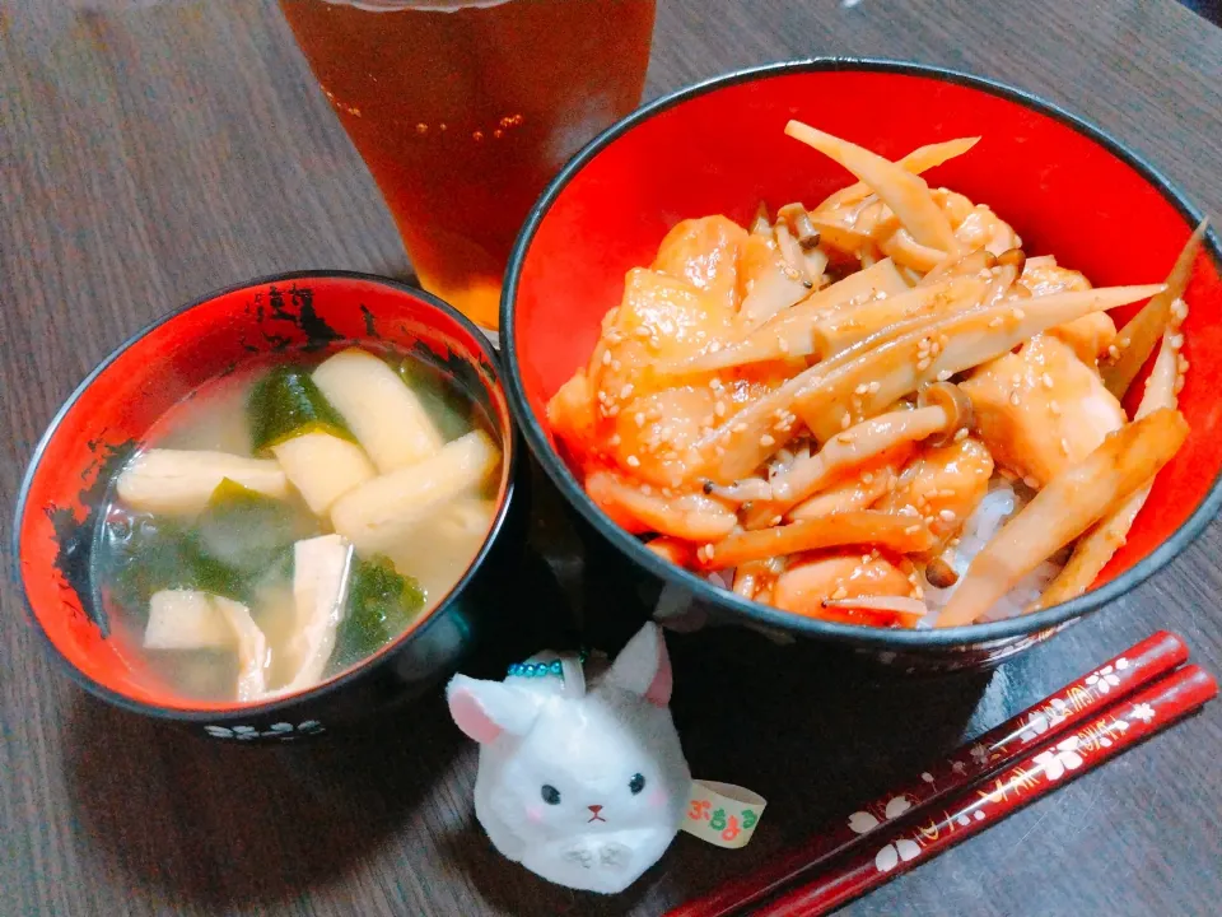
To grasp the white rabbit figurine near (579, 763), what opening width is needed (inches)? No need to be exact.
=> 2
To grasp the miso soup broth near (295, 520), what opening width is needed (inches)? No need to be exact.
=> 4
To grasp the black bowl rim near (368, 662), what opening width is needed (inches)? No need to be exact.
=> 4
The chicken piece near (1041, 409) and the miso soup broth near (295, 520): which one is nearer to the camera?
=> chicken piece
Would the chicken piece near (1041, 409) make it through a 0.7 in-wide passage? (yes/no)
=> No
